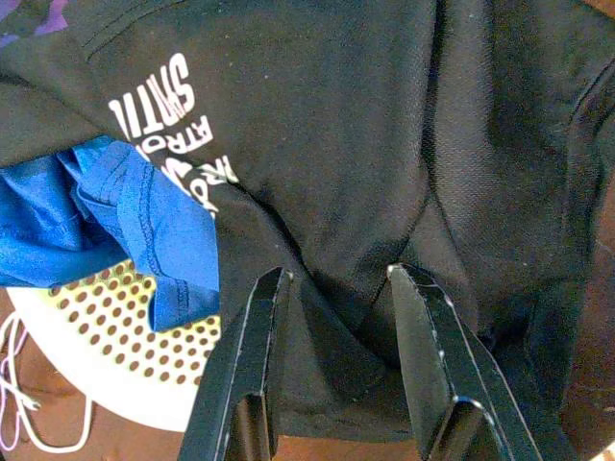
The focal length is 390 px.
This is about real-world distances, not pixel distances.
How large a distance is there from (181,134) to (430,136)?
0.098 meters

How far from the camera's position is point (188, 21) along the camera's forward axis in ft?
0.465

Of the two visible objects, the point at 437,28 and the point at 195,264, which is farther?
the point at 195,264

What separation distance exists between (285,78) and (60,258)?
187 mm

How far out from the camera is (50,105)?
191mm

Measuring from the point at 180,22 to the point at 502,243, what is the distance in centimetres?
13.4

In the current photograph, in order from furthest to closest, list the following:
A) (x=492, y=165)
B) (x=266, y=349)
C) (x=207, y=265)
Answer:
(x=207, y=265)
(x=492, y=165)
(x=266, y=349)

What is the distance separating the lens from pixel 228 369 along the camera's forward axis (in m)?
0.071

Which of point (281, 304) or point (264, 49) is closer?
point (281, 304)

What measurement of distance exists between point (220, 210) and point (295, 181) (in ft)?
0.129

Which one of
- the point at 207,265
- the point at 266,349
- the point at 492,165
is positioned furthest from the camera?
the point at 207,265

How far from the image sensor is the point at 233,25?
130 millimetres

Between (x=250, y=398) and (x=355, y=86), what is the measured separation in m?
0.083

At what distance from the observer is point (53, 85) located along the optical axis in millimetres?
176

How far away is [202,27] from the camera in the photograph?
139mm

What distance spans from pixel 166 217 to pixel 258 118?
8.7 centimetres

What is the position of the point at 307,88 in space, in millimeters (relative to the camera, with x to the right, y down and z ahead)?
(-1, -42, 118)

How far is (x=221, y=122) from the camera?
143 mm

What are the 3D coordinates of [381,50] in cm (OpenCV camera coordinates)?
(1.9, -4.7, 10.3)

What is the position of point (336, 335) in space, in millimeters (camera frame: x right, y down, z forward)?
(8, 34, 123)

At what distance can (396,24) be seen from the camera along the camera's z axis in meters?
0.101

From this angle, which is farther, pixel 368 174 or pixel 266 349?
pixel 368 174

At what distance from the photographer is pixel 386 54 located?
10.2 centimetres
